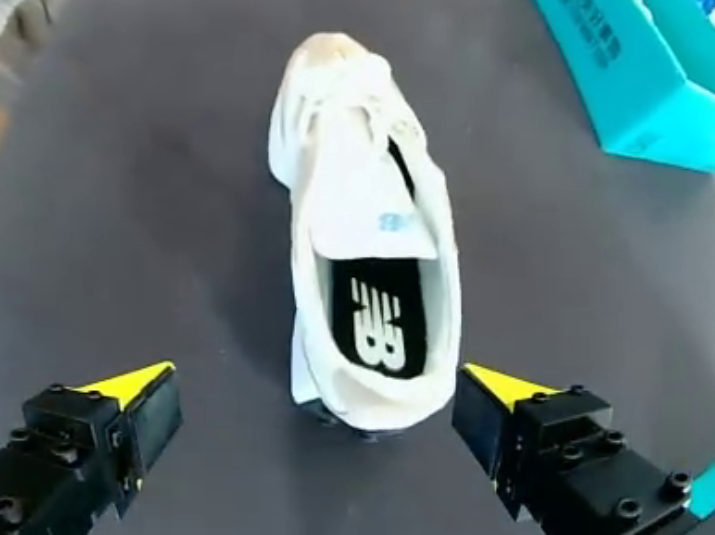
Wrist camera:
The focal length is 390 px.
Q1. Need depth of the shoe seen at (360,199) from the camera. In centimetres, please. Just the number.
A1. 19.2

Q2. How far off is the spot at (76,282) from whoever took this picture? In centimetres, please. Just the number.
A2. 24.5

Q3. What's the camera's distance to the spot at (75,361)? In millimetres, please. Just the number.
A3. 230

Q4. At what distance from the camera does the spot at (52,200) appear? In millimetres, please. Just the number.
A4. 255

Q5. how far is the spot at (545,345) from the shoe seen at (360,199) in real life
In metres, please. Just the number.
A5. 0.211

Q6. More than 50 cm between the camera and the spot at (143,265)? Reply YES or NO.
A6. NO.

